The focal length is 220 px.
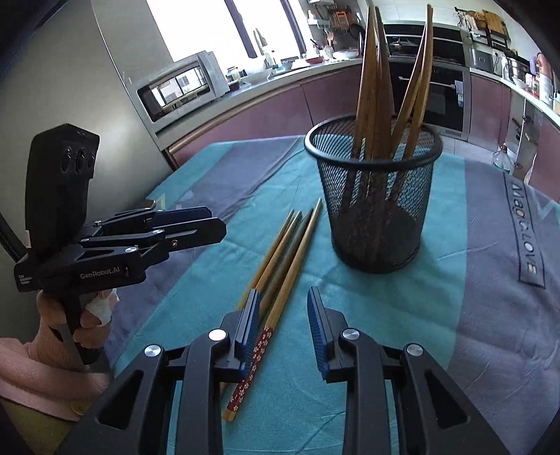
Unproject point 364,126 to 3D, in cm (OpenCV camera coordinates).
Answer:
(6.1, -8.5, 13.2)

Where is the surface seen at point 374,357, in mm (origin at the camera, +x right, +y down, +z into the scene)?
(33, 41, 62)

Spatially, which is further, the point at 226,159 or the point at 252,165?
the point at 226,159

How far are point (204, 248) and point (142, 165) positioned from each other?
39.8cm

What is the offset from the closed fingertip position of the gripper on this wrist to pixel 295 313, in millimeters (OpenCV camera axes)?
(9, 16, 23)

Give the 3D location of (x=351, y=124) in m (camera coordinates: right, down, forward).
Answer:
(0.053, -0.090, 0.140)

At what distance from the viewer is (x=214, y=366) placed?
0.063 metres

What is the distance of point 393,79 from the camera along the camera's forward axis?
1402 mm

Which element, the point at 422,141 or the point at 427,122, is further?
the point at 427,122

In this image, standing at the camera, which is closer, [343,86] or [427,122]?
[343,86]

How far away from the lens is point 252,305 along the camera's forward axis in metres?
0.103

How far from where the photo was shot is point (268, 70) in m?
0.852

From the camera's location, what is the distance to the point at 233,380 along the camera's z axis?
64 mm

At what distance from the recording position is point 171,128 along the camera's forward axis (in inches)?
21.02

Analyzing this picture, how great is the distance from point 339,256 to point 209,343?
127 millimetres

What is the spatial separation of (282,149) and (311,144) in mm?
227

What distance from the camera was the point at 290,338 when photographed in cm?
13.9

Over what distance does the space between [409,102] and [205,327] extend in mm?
235

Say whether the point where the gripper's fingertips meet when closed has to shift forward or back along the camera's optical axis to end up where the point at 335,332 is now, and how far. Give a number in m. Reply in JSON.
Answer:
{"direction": "back", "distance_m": 0.047}

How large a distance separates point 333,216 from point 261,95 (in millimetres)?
808

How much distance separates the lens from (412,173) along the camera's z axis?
0.087 meters

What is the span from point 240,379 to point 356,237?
0.368ft

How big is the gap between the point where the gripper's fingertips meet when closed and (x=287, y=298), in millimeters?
33

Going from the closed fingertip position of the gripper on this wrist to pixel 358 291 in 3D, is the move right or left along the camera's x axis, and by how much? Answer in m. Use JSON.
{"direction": "right", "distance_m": 0.055}

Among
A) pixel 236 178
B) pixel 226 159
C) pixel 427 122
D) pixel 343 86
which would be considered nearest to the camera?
pixel 236 178

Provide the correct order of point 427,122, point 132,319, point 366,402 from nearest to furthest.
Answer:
1. point 366,402
2. point 132,319
3. point 427,122

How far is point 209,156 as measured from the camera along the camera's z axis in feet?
1.408
